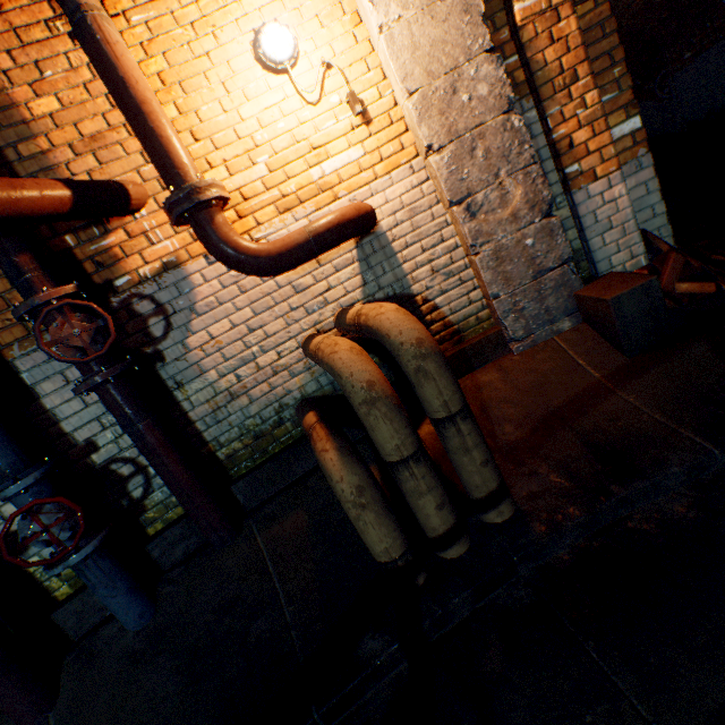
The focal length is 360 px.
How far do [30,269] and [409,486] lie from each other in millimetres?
2354

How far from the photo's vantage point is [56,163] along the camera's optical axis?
2.26m

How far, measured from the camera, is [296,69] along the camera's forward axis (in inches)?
98.5

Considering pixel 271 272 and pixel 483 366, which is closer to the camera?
pixel 271 272

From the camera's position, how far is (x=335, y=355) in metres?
1.84

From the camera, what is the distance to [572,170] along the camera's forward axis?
104 inches

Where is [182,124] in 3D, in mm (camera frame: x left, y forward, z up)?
(1203, 2430, 1598)

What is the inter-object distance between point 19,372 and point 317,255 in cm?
199

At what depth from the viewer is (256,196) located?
2600mm

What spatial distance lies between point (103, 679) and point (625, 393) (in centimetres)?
357

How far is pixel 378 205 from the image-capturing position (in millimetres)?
2756

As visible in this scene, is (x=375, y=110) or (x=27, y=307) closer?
(x=27, y=307)

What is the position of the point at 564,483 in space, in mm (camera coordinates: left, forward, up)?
(-1115, 1998, -665)

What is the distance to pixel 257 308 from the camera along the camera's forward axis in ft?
8.89

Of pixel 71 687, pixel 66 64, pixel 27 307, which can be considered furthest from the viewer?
pixel 66 64

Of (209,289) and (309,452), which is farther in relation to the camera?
(309,452)

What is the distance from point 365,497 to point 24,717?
222 cm

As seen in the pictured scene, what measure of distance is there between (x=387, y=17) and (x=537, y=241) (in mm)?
1776

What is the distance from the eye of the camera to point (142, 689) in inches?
78.4

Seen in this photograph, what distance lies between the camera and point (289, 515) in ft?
8.45

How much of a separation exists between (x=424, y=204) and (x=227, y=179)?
56.9 inches

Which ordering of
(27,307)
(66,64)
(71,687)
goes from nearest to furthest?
(27,307) → (71,687) → (66,64)

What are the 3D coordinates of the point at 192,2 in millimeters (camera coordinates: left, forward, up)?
(1100, 2340, 2322)
